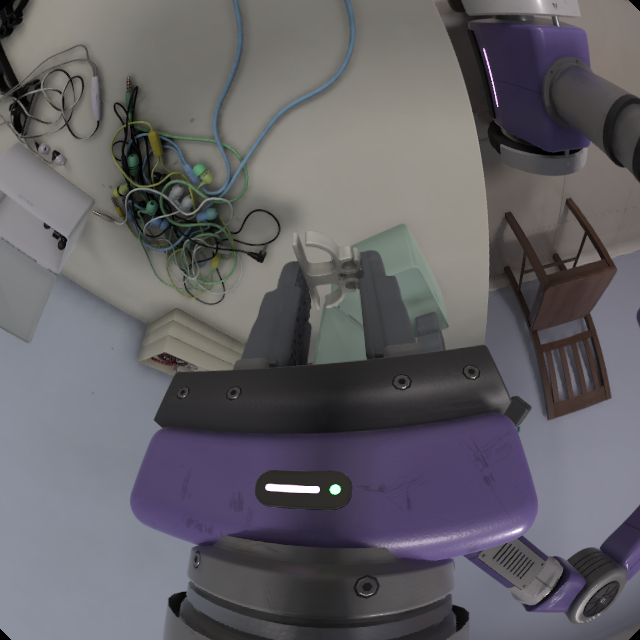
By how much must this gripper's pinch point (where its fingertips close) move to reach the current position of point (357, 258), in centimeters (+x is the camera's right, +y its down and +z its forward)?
(1.1, -0.7, -1.6)

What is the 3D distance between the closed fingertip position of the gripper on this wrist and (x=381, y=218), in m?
0.12

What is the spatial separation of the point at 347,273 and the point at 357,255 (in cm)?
1.2

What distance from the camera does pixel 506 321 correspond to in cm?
128.0

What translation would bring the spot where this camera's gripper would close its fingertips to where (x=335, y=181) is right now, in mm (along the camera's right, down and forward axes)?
(5, -92, 54)

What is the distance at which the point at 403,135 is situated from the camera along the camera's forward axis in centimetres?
16.3

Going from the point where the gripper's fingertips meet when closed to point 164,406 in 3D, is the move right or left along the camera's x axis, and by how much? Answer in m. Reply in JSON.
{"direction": "left", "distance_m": 0.054}

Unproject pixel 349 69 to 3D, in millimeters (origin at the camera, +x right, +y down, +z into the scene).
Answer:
(19, -164, 120)

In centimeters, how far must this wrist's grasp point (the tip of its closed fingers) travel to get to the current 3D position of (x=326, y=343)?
11.3

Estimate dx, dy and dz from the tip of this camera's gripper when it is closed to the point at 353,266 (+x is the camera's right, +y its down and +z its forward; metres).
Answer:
(0.010, -0.004, -0.009)

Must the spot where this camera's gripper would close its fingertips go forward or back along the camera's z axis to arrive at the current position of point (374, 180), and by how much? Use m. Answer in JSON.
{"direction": "forward", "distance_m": 0.051}

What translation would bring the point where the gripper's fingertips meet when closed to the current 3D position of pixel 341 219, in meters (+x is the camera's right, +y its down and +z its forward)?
(0.012, -0.071, 0.091)

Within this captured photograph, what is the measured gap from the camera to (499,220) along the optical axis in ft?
3.44

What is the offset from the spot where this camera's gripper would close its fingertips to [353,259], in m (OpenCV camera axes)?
(0.009, -0.007, -0.016)

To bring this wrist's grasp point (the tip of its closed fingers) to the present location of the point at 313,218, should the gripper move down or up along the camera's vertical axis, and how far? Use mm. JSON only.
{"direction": "up", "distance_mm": 72}

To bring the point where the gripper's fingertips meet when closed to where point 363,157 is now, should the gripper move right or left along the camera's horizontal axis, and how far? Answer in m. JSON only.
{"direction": "right", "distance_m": 0.026}

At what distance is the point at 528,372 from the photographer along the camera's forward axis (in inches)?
43.39

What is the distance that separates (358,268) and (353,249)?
1.1cm

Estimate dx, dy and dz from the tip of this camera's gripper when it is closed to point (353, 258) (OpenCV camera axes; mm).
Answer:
(9, -7, -15)
